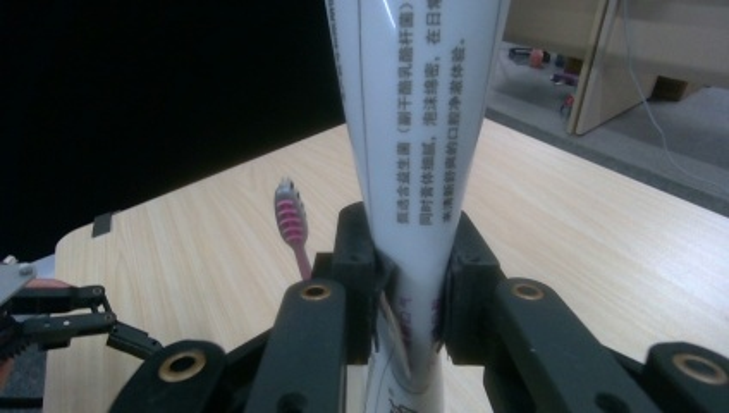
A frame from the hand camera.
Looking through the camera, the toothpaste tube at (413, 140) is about sixty-five millimetres away.
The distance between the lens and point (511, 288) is seventy-one millimetres.
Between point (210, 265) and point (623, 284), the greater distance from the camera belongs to point (210, 265).
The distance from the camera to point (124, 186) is five hundred sixty-nine millimetres.
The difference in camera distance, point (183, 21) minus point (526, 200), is ninety-five millimetres.
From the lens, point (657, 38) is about one thousand three hundred ninety-four millimetres away.
